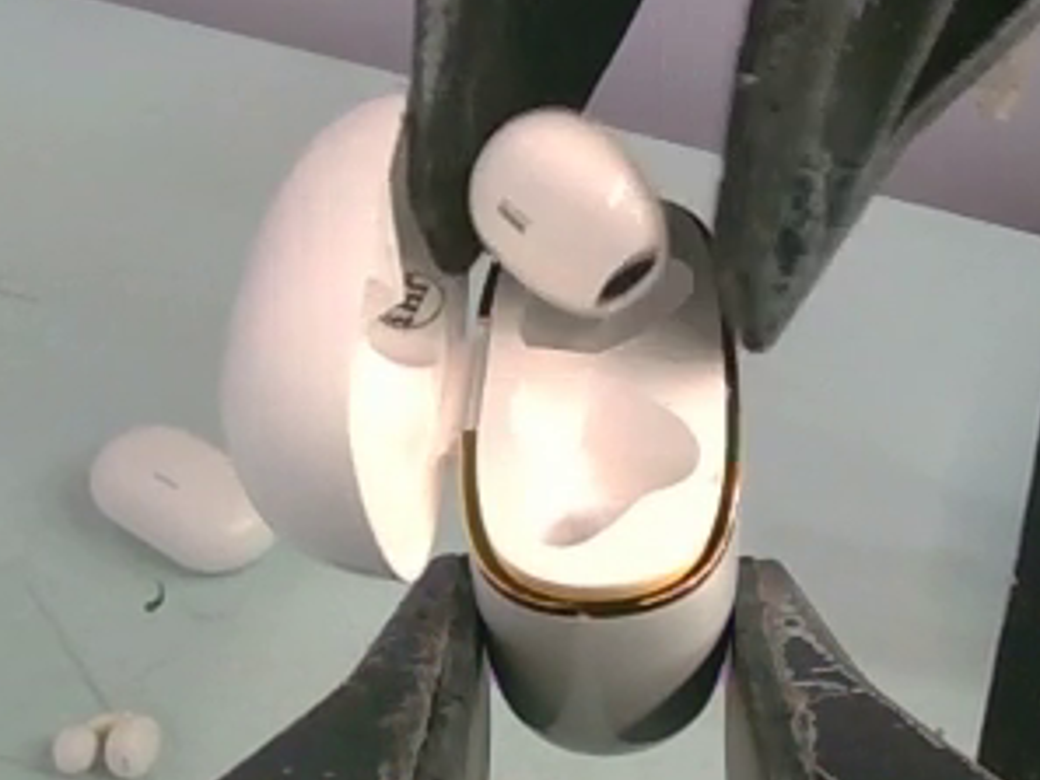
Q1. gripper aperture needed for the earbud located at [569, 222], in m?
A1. Close to 0.014 metres.

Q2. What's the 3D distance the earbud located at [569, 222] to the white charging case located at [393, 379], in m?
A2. The distance is about 0.022 metres.

